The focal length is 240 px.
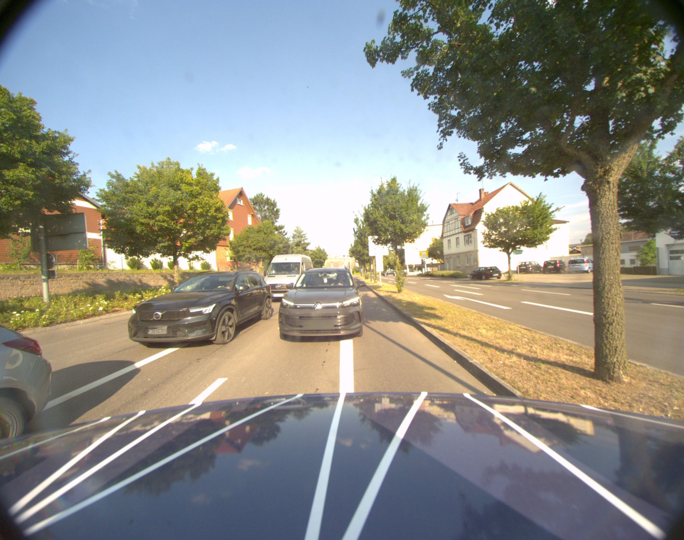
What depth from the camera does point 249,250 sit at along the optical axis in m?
23.8

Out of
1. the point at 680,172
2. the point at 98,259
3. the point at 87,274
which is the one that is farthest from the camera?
the point at 98,259

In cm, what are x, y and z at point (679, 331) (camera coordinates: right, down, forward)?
(791, 139, 565)

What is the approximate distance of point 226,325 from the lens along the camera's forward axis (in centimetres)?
541

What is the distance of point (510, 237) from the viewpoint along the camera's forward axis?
24574mm

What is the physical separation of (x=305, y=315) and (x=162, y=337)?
8.74ft

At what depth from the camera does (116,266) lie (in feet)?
71.4

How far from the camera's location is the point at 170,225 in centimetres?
1441

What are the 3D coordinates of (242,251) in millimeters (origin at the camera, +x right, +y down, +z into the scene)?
(-10476, -2192, 24888)

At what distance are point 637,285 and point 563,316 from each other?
12.8 m

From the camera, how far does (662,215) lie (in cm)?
1103

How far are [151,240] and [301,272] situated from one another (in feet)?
29.1

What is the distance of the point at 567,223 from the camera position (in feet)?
222

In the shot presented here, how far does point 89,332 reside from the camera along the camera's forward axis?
738cm

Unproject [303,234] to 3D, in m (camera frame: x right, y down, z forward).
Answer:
(-8.55, -8.33, 52.07)

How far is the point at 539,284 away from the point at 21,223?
28.7m

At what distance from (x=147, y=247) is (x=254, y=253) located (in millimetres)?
10641

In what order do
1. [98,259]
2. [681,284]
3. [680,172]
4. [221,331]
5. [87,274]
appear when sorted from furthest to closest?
[98,259], [87,274], [681,284], [680,172], [221,331]

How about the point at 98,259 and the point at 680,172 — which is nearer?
the point at 680,172

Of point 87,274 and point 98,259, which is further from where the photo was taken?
point 98,259

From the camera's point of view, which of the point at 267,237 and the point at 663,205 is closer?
the point at 663,205

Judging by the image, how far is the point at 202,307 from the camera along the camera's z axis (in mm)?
4908

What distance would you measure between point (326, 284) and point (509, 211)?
20.6m
